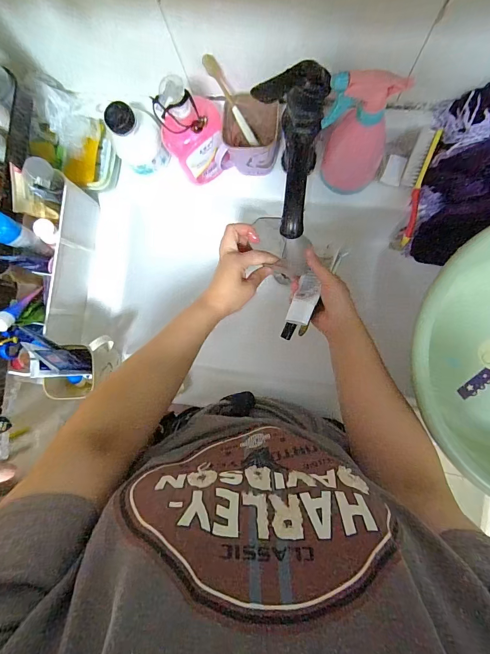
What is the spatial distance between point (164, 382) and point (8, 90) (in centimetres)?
43.5

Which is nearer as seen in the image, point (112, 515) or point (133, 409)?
point (112, 515)

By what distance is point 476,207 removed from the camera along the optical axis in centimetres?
45.6

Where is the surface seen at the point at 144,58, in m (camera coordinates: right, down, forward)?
(-0.152, -0.409, 0.506)

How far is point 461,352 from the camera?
508 mm

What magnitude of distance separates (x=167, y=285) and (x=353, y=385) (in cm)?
38.6

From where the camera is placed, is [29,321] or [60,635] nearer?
[60,635]

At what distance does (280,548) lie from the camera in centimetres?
21.7

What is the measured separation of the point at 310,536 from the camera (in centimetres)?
22.4

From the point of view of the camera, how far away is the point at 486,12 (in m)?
0.363

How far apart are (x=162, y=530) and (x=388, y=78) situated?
18.17 inches

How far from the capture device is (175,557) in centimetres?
19.4

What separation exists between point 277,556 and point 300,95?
1.468ft

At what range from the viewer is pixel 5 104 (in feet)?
1.440

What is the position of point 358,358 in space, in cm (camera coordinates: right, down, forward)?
(15.2, 4.2, 44.5)

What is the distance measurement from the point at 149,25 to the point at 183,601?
0.659 metres

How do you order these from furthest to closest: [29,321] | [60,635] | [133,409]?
[29,321], [133,409], [60,635]

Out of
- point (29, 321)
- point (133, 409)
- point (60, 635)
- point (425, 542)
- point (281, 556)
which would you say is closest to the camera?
point (60, 635)

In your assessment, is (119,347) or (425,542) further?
(119,347)

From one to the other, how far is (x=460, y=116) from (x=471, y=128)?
3.0 cm

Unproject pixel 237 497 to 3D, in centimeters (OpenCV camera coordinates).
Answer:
(-0.5, 12.6, 24.6)

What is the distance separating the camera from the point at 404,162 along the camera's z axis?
0.493 meters

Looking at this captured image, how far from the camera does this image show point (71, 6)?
0.442 meters
